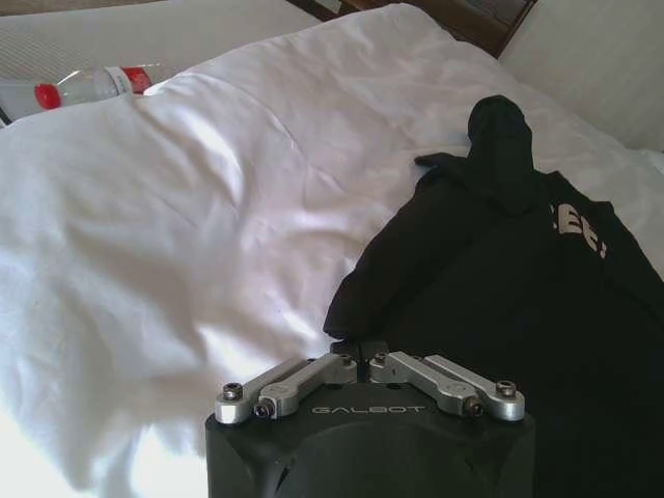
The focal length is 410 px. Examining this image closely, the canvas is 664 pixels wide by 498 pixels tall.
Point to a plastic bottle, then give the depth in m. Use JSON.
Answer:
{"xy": [78, 87], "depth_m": 0.562}

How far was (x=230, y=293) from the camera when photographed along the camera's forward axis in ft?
0.982

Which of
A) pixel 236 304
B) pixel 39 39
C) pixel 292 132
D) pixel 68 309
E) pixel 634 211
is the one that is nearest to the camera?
pixel 68 309

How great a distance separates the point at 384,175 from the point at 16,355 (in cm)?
38.5

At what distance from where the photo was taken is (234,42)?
1063 mm

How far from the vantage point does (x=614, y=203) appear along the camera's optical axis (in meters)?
0.830

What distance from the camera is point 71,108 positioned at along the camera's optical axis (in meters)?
0.305

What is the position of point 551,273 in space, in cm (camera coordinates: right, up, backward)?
(25.1, -2.2, -47.0)

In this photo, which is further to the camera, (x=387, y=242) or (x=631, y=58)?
(x=631, y=58)

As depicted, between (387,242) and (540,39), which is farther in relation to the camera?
(540,39)

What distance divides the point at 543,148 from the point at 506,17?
232.4cm

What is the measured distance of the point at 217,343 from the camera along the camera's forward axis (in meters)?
0.268

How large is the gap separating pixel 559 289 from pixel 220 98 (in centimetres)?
41.5

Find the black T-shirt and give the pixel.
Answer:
(508, 301)

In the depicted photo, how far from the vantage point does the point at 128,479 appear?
19.5 centimetres

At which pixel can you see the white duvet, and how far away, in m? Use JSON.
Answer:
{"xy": [167, 218], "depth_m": 0.288}

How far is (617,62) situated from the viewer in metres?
3.018

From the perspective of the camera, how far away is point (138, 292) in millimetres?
247

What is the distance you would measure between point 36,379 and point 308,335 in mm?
158

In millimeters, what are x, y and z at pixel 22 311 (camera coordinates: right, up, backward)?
(-154, -28, -200)
